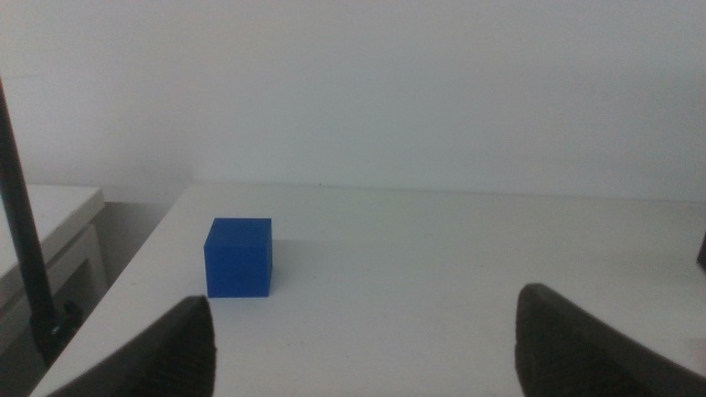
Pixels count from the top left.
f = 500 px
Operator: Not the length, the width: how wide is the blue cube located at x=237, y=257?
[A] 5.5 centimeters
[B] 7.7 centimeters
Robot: [A] 5.5 centimeters
